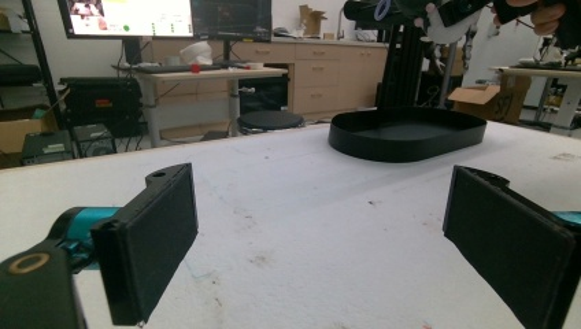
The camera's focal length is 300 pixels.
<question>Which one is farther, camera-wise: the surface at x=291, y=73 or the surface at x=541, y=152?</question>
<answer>The surface at x=291, y=73.</answer>
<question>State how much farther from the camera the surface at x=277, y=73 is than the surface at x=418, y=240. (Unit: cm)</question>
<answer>Approximately 154.7 centimeters.</answer>
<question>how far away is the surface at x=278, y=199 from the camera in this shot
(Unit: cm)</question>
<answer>Approximately 28.3 centimeters.</answer>
